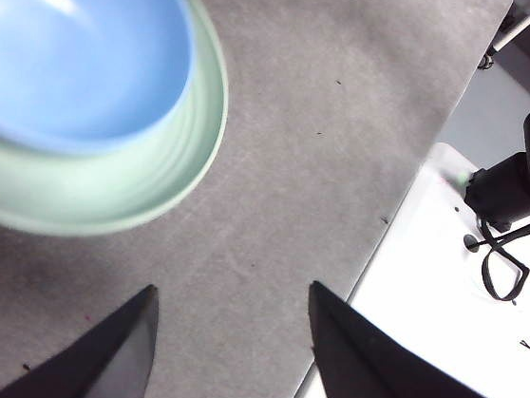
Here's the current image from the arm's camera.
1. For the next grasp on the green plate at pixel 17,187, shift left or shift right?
Left.
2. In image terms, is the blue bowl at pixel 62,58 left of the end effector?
Yes.
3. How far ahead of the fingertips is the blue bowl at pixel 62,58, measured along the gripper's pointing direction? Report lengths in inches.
Roughly 6.6 in.
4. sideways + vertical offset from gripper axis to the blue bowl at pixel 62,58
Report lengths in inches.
4.1 in left; 2.2 in up.
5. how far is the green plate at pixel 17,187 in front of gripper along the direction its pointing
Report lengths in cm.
Roughly 12.4 cm.
